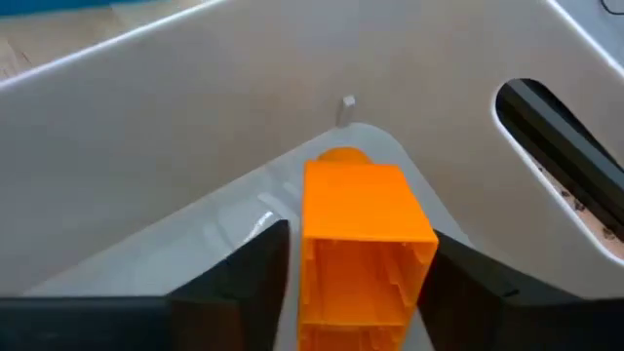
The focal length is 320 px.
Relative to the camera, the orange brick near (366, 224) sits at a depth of 7.3cm.
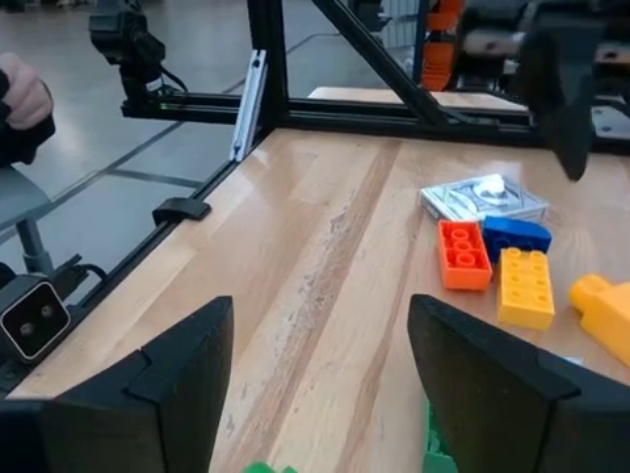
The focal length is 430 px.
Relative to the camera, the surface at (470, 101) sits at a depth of 61.8cm.
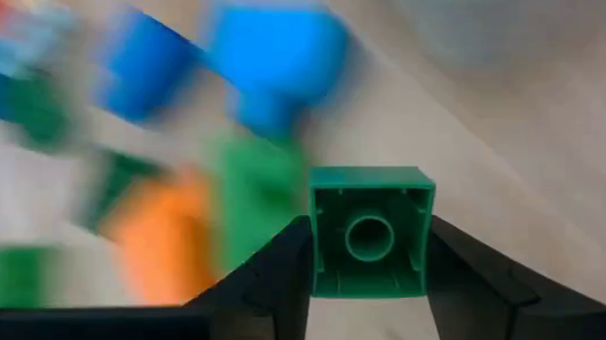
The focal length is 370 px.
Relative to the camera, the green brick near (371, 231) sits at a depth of 10.6cm.
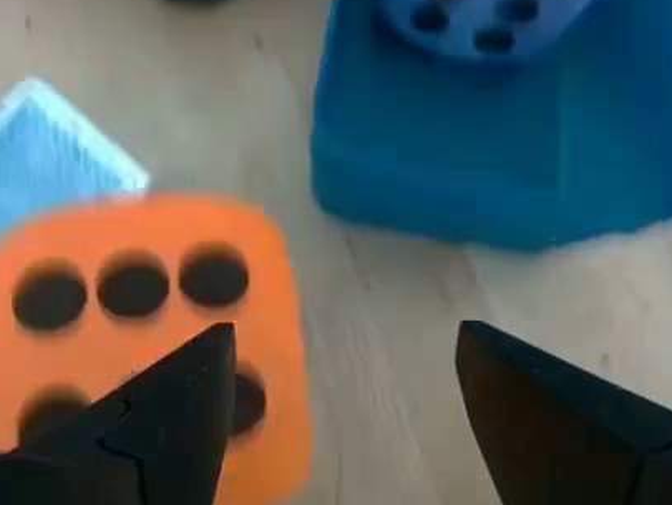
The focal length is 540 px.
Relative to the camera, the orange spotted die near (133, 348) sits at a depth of 11.8cm.
